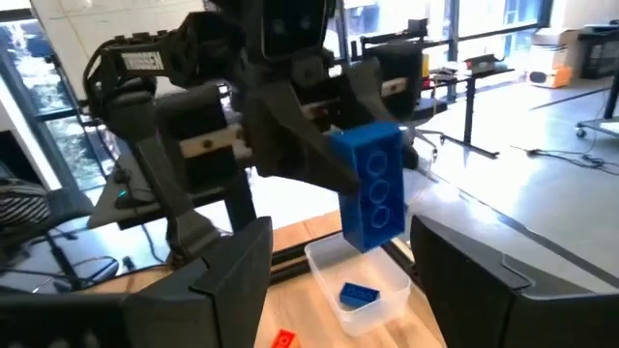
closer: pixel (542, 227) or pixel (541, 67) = pixel (542, 227)
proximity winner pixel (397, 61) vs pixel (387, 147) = pixel (387, 147)
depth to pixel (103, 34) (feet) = 8.7
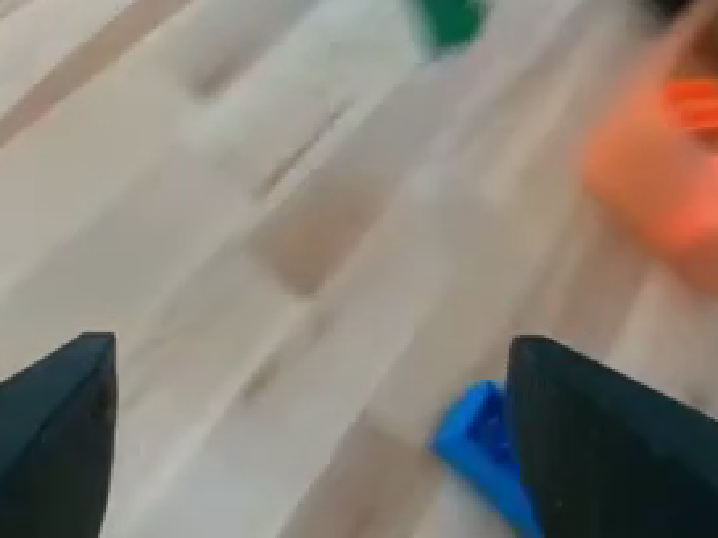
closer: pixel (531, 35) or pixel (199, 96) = pixel (199, 96)
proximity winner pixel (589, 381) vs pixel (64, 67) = pixel (589, 381)
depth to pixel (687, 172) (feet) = 1.4
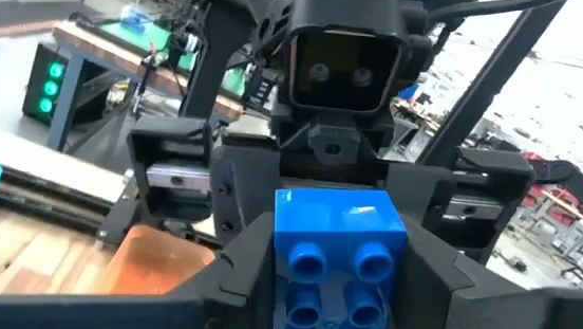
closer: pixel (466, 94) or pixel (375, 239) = pixel (375, 239)
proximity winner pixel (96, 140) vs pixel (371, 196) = pixel (371, 196)
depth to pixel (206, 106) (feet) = 1.6
